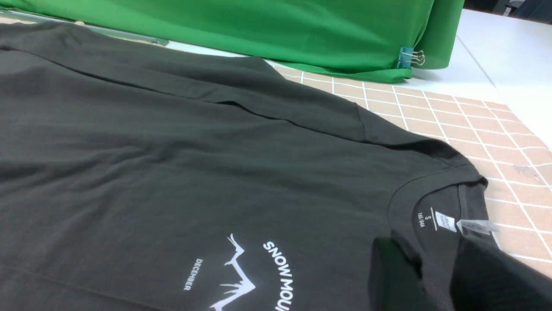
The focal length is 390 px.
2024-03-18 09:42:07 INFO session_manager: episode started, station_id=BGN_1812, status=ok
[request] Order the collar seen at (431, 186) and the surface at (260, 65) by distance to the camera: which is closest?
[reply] collar seen at (431, 186)
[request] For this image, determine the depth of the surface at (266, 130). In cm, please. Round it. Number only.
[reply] 45
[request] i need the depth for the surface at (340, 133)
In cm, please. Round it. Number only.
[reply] 46
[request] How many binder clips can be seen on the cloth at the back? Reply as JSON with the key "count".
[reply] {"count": 1}
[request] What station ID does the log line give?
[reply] BGN_1812
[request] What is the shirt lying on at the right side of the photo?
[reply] The shirt is lying on a tan surface marked with a grid of white lines.
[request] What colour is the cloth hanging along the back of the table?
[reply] Bright green
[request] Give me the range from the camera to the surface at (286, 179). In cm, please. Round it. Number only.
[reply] 38
